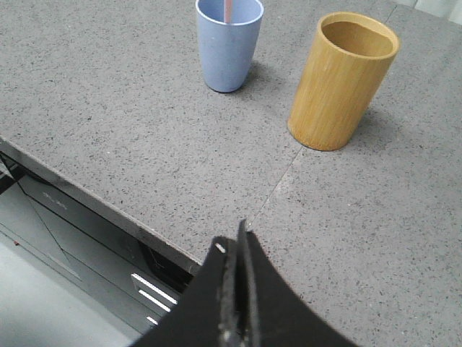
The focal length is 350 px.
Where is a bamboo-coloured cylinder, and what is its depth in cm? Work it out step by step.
Position in the image: (328, 93)
Endpoints: (306, 64), (371, 99)
Size in the image = sqrt((371 - 306)**2 + (99 - 64)**2) = 74 px
Actual size ~ 7.6 cm
Distance from the camera = focal length * actual size / size in the image = 350 * 7.6 / 74 = 35.9 cm
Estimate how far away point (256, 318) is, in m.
0.07
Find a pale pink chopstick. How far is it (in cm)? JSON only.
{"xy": [227, 12], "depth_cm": 37.0}
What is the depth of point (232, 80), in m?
0.46
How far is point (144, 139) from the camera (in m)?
0.41
